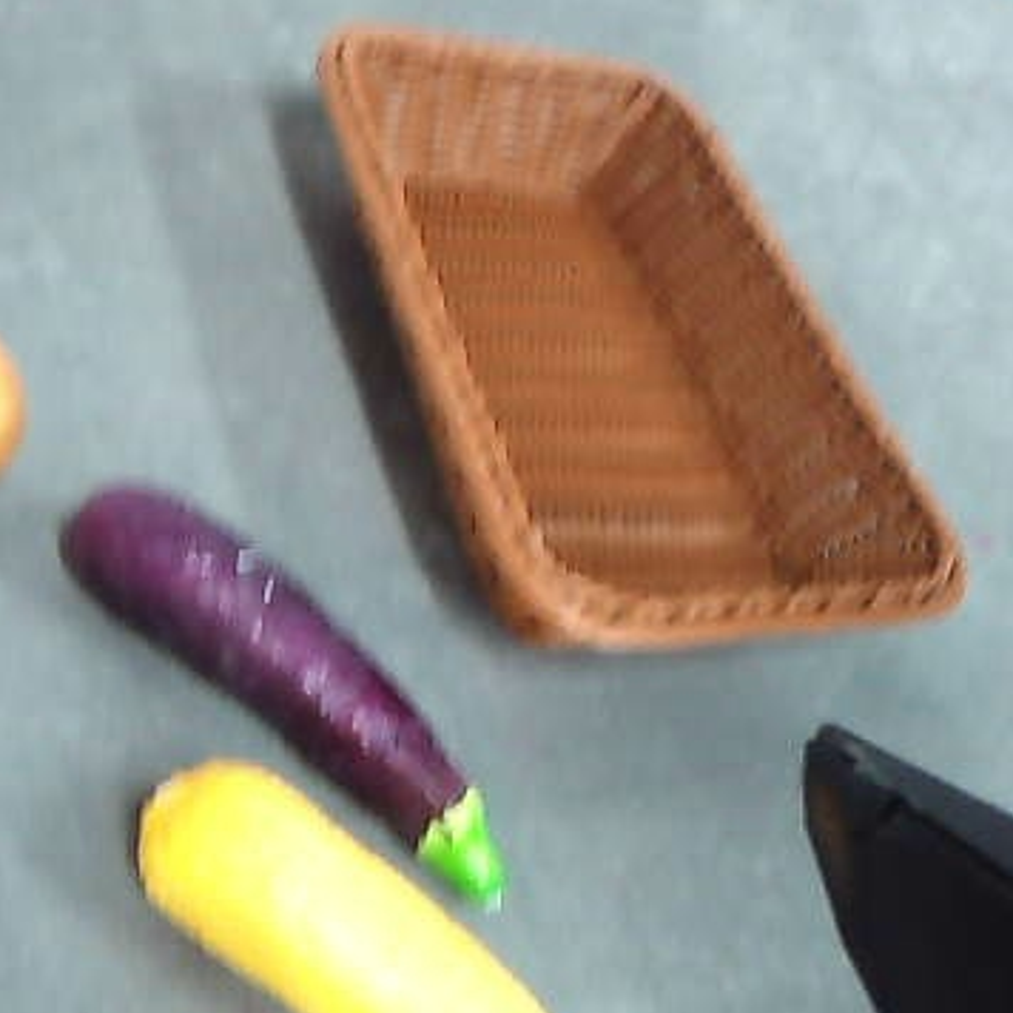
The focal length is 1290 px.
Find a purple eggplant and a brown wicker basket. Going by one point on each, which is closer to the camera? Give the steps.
Purple eggplant: pixel (172, 570), depth ≈ 37.8 cm
Brown wicker basket: pixel (672, 462), depth ≈ 53.8 cm
Depths: 37.8 < 53.8
Closer to the camera: purple eggplant
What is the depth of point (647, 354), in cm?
57.4
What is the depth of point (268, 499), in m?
0.453
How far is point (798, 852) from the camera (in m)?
0.447
